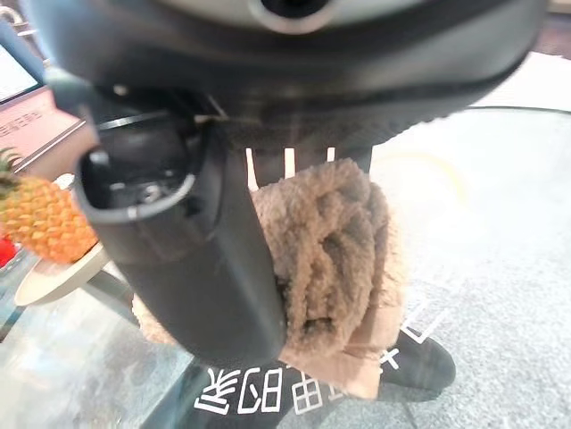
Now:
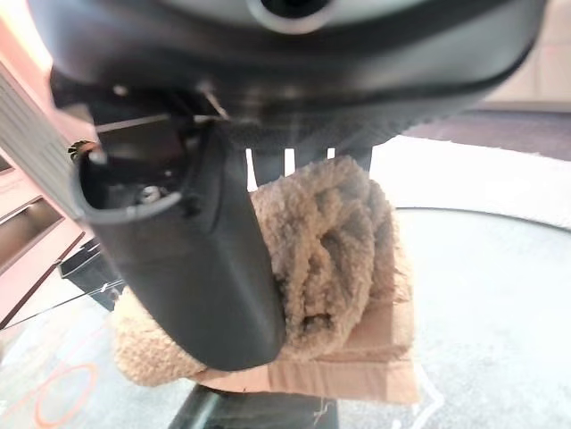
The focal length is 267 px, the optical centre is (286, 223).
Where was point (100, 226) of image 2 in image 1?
on the gripper
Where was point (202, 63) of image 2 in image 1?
on the gripper
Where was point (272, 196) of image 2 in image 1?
moved
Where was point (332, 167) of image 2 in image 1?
moved
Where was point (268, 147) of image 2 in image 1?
on the gripper
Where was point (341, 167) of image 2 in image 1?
moved
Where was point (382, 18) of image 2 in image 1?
on the gripper
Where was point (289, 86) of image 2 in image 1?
on the gripper
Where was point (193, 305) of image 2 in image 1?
on the gripper
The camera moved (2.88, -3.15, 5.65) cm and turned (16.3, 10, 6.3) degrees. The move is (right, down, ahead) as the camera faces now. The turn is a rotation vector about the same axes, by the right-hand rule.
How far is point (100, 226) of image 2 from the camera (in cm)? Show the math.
In image 1: it moves with the camera, so can't triangulate
Estimated depth ~ 5.1 cm
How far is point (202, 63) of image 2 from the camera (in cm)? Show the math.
In image 1: it moves with the camera, so can't triangulate
Estimated depth ~ 4.6 cm
